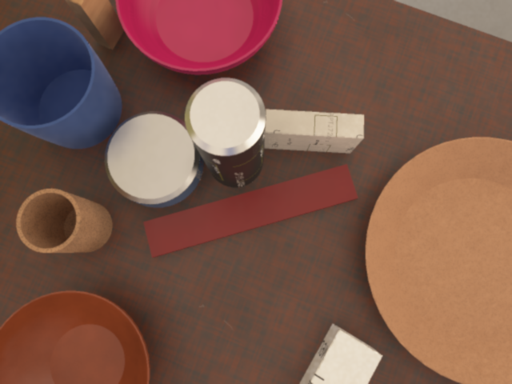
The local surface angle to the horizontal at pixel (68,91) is 0°.
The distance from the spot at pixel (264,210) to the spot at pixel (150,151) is 0.116 meters.
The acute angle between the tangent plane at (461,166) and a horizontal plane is 36°.
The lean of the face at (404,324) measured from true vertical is 53°.
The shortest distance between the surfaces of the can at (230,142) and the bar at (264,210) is 0.007 meters.
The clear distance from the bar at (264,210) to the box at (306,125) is 0.012 meters.
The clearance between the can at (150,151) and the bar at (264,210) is 0.008 meters.
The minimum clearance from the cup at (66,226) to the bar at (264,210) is 0.031 meters.
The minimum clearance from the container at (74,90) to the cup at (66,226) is 0.047 meters.
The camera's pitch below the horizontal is 81°.
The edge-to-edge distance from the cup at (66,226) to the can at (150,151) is 0.023 meters.
